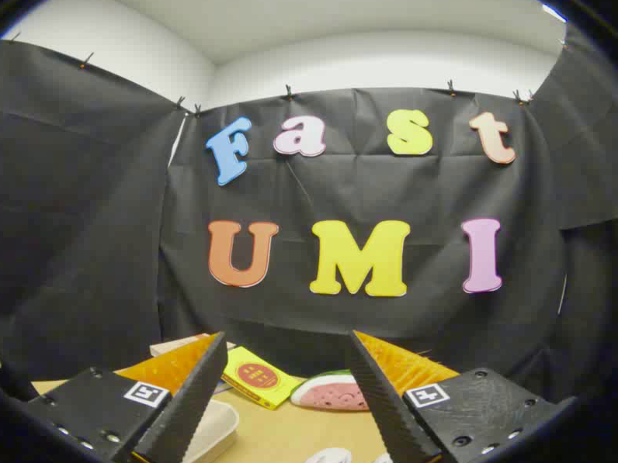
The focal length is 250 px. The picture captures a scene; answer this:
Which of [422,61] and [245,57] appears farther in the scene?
[245,57]

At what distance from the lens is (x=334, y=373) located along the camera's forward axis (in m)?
0.590

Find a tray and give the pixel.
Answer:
(211,428)

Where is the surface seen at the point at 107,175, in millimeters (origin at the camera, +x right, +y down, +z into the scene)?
(-920, -285, 839)

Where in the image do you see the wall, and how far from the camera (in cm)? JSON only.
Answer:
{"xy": [350, 196], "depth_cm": 93.2}

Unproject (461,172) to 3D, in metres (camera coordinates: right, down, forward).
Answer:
(0.588, -0.250, 0.804)

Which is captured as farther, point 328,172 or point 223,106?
point 223,106

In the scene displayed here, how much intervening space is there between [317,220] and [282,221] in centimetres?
14.4

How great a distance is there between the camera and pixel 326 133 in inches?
39.93

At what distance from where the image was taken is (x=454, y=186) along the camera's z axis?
813 mm

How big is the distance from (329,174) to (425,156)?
403 mm

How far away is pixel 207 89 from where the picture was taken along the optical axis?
1564 millimetres

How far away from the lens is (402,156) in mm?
900

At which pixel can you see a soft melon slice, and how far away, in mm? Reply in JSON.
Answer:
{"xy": [328, 393], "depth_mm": 535}

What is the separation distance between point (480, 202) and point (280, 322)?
927 mm

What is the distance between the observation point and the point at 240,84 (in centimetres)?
147.5

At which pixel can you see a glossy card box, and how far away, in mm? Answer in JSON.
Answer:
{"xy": [258, 378], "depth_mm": 619}

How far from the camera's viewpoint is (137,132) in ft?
3.150

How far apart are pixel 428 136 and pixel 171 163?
127.2 cm

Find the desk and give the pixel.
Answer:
[289, 443]

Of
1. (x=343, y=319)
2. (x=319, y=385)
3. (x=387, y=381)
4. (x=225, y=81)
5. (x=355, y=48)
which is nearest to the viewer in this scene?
(x=387, y=381)

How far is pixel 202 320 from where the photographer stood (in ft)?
3.208
